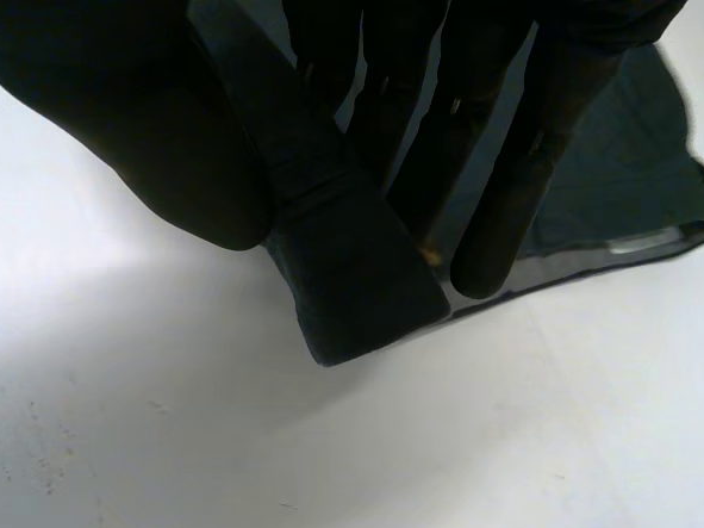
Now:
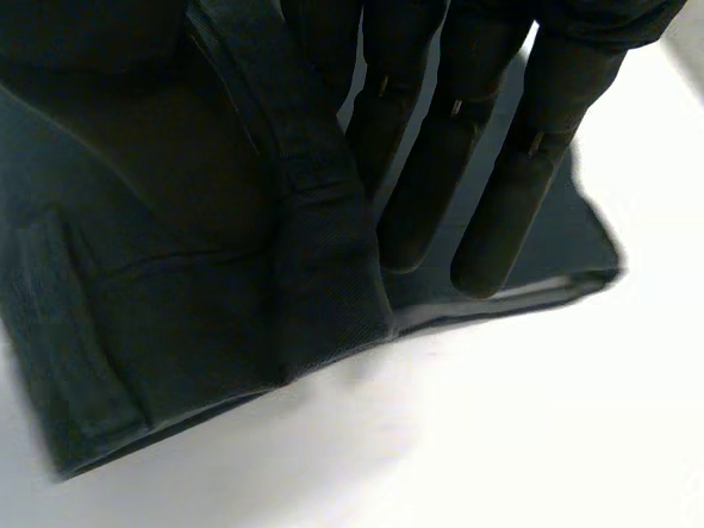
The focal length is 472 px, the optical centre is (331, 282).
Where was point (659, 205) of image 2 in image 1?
out of view
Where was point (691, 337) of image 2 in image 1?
out of view
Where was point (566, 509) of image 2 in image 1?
[655, 500]
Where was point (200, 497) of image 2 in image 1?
[368, 441]
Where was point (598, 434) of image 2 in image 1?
[688, 441]
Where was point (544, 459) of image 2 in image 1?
[637, 454]
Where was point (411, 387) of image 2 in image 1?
[525, 378]
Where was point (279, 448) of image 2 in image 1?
[424, 413]
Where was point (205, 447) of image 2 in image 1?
[372, 404]
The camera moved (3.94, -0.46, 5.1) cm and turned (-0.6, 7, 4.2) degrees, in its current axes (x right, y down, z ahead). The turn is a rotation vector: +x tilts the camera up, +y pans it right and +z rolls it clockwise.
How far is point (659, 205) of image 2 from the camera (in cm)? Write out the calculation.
In image 1: out of view, so can't triangulate
Estimated depth ~ 39.0 cm
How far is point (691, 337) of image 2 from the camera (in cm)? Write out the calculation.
In image 1: out of view, so can't triangulate
Estimated depth ~ 32.8 cm
